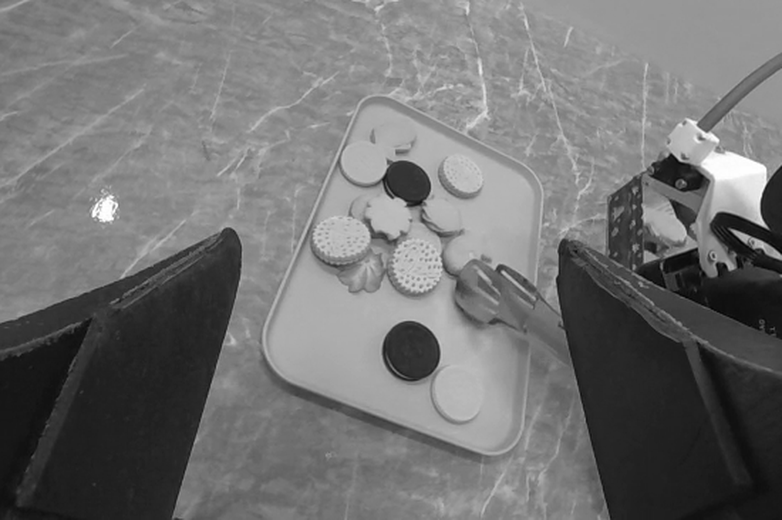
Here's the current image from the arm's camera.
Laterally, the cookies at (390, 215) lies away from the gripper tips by 2.2cm to the left.
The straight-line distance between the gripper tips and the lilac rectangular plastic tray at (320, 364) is 29.5cm.
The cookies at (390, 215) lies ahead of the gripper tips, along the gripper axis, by 20.5cm.
